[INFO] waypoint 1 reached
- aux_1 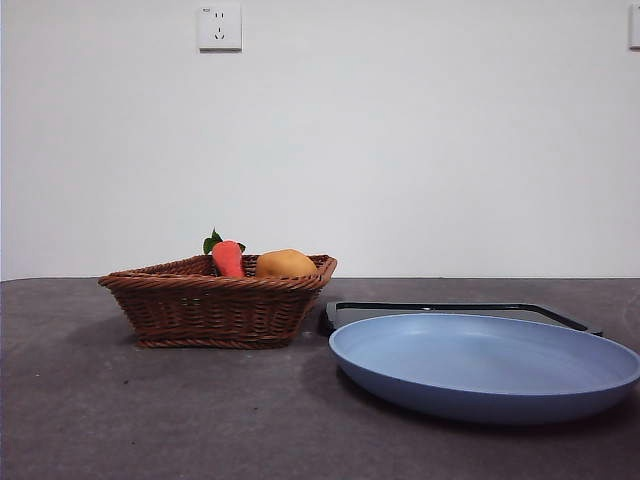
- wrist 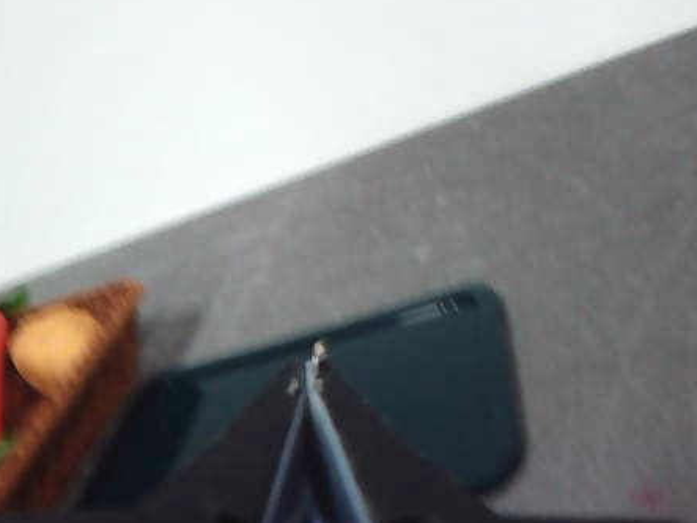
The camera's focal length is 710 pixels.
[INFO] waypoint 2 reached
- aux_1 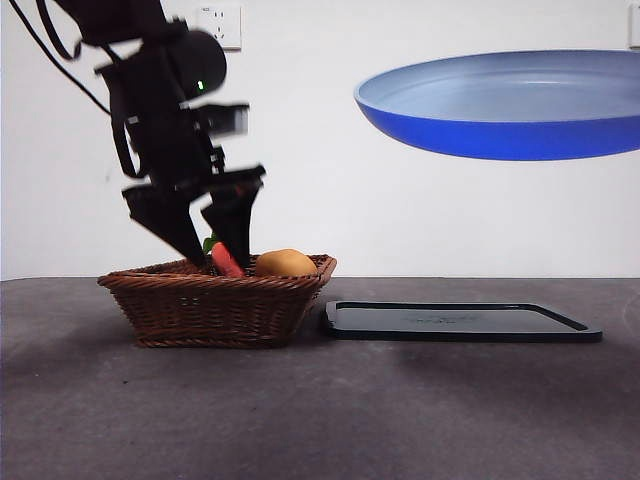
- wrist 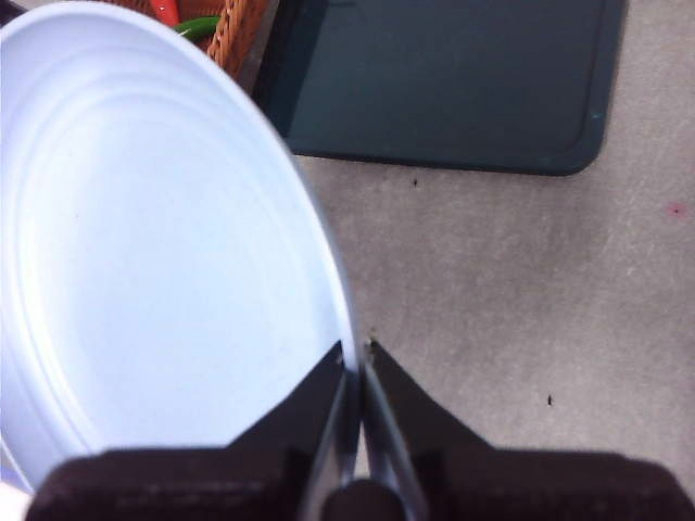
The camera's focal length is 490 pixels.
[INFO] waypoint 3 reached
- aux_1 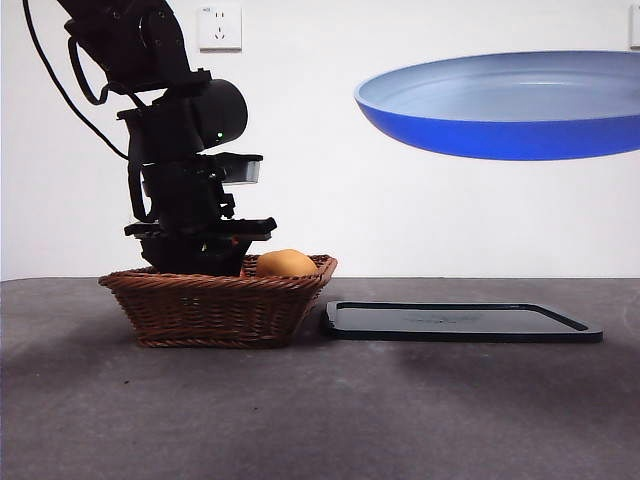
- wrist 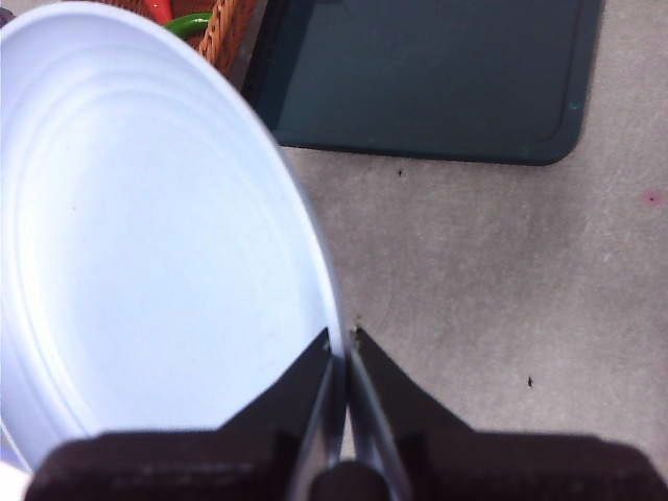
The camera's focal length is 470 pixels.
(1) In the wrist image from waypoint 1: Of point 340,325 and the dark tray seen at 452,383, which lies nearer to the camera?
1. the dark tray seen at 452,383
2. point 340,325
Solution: 1
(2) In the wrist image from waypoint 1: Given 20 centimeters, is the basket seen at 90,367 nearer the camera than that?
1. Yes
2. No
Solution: 2
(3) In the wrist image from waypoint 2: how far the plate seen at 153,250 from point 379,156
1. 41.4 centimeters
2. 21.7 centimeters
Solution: 2
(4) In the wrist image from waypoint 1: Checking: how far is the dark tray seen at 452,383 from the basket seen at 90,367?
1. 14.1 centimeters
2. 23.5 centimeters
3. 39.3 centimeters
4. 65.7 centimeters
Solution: 2
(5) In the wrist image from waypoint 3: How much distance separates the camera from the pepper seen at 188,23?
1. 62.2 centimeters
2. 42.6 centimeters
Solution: 2
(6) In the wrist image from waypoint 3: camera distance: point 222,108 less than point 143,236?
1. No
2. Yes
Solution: 2
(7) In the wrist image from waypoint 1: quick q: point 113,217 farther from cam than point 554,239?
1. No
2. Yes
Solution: 2
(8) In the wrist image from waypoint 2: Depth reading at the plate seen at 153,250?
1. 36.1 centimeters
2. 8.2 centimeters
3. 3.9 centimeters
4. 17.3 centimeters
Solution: 4
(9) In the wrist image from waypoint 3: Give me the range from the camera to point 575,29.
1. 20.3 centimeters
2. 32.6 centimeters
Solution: 2
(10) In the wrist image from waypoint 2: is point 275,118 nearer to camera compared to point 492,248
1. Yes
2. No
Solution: 2
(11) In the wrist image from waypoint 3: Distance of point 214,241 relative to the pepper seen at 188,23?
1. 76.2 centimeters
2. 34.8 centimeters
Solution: 2
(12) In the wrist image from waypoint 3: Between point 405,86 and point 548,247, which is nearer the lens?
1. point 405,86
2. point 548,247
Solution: 2
